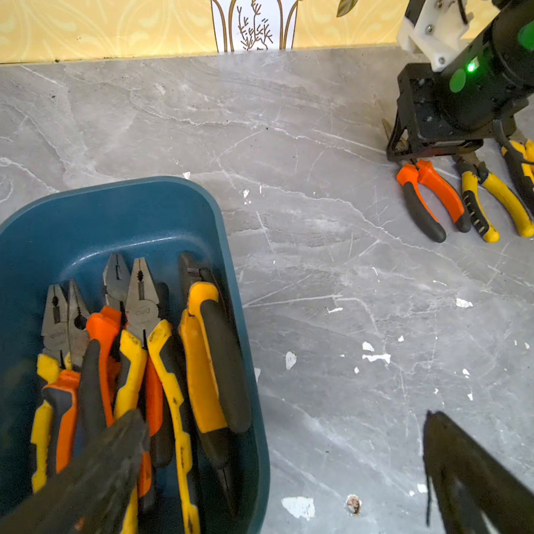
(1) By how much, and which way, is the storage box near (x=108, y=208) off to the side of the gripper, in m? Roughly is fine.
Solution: 0.14 meters left
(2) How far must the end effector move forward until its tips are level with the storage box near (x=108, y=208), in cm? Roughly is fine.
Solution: 17 centimeters
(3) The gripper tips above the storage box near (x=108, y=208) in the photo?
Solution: no
